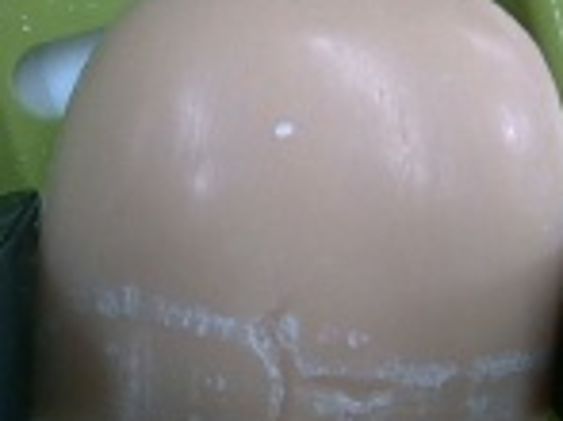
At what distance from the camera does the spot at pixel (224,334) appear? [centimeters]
~7.6 centimeters

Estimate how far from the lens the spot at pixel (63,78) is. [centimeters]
~11.4 centimeters

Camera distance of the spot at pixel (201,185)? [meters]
~0.075 meters

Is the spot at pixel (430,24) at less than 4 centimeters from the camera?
nope

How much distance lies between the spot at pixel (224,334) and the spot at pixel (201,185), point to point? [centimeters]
~1.4 centimeters

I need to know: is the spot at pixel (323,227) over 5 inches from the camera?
nope

